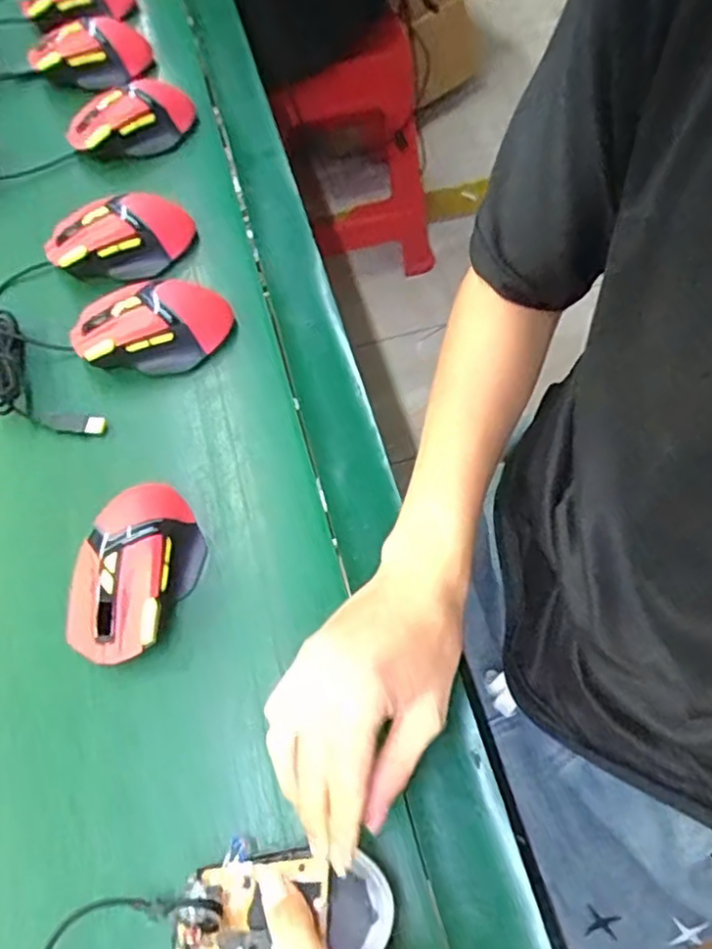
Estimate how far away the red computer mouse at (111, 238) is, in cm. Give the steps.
Edge pixels: (45, 254), (196, 226)
True size ~ 12.9 cm
Size in pixels = sqrt((196 - 45)**2 + (254 - 226)**2) = 154 px
Focal length ~ 660 px
Depth = focal length * true size / size in pixels = 660 * 12.9 / 154 = 55.3 cm
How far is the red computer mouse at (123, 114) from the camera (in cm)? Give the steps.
Edge pixels: (69, 145), (193, 103)
True size ~ 12.5 cm
Size in pixels = sqrt((193 - 69)**2 + (145 - 103)**2) = 131 px
Depth = focal length * true size / size in pixels = 660 * 12.5 / 131 = 63.0 cm
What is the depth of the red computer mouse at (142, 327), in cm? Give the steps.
Edge pixels: (72, 328), (235, 327)
True size ~ 12.7 cm
Size in pixels = sqrt((235 - 72)**2 + (328 - 327)**2) = 163 px
Depth = focal length * true size / size in pixels = 660 * 12.7 / 163 = 51.4 cm
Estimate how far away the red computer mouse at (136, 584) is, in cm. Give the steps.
Edge pixels: (181, 494), (74, 651)
True size ~ 12.2 cm
Size in pixels = sqrt((181 - 74)**2 + (651 - 494)**2) = 190 px
Depth = focal length * true size / size in pixels = 660 * 12.2 / 190 = 42.4 cm
